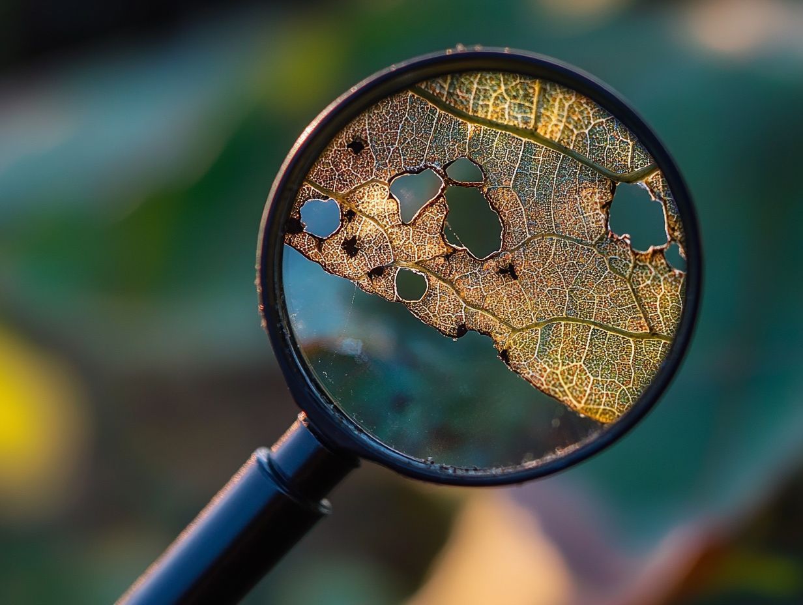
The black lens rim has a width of 2.3 inches.
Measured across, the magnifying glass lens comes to 2.1 inches.
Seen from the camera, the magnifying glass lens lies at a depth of 5.8 inches.
